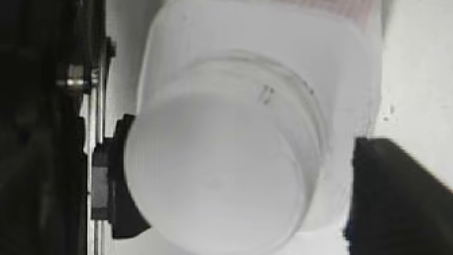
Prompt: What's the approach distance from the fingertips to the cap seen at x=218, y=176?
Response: 1.1 cm

